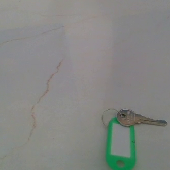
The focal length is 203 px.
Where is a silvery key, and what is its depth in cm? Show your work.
Location: (142, 120)
Edges: (116, 115), (159, 126)
Size in the image = √((159 − 116)² + (126 − 115)²) = 44 px
True size ≈ 3.6 cm
Depth = focal length × true size / size in the image = 203 × 3.6 / 44 = 16.6 cm
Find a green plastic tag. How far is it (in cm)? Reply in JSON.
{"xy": [121, 144], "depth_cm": 15.6}
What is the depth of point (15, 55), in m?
0.250
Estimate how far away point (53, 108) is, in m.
0.192
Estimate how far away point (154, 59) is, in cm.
21.9
